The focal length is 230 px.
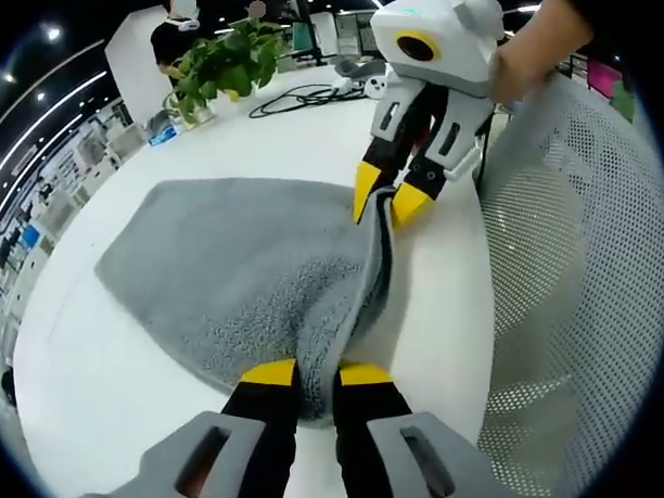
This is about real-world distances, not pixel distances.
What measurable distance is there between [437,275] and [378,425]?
0.121m

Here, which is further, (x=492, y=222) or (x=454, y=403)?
(x=492, y=222)

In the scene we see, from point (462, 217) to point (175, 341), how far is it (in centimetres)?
25.3

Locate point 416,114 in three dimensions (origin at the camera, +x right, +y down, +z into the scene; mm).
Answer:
(66, -105, 148)

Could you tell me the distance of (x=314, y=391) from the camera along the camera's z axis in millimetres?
95

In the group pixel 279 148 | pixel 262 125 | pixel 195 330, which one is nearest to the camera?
pixel 195 330

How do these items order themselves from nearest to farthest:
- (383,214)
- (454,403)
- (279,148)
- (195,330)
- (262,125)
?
(454,403) < (195,330) < (383,214) < (279,148) < (262,125)

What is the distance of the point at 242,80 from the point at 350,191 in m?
0.498

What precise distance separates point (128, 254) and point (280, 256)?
187 mm

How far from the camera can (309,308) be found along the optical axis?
13.1 cm

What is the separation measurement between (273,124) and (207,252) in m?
0.348

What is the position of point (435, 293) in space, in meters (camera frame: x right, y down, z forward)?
(0.071, 0.030, 0.143)

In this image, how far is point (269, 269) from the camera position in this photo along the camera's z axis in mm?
150

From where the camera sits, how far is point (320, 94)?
0.530m

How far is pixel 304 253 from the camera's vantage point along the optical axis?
0.155 metres

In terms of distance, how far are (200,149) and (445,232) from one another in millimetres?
489

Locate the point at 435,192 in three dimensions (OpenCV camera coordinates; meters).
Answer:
(0.069, -0.038, 0.139)

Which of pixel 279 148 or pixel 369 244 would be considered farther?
pixel 279 148

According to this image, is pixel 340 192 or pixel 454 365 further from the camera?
pixel 340 192

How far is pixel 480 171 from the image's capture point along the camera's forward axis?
21.4 centimetres

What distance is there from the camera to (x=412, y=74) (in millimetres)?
127

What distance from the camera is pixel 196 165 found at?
1.130 ft

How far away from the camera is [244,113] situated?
534 mm
